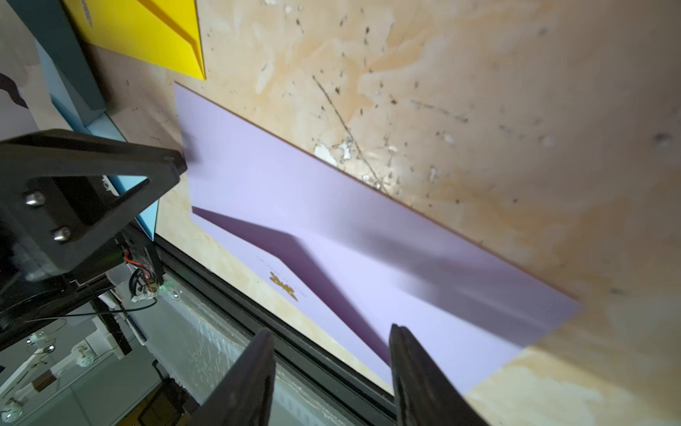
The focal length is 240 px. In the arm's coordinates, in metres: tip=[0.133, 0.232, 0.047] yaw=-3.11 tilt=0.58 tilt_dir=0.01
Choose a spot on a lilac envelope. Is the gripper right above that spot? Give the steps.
Lilac envelope: at (386, 268)
Where the gripper would land: (374, 281)
Offset right in the picture ≈ 0.005 m
Offset up in the picture ≈ 0.010 m
Picture right, in the arm's axes = (cos(yaw), sin(yaw)) = (cos(-3.11), sin(-3.11)) = (-1.000, -0.032)
Picture up, in the arm's axes = (-sin(yaw), cos(yaw)) = (0.032, -1.000)
Move = offset right × picture right + offset up × picture up = 0.005 × (-1.000, -0.032) + 0.010 × (0.032, -1.000) = (-0.005, -0.010) m
Goal = tip + move = (0.133, 0.232) + (-0.005, -0.010) = (0.128, 0.222) m
Distance to move = √((-0.005)² + (-0.010)²) = 0.011 m
Lined up (within 0.02 m)? 0.011 < 0.02, so yes
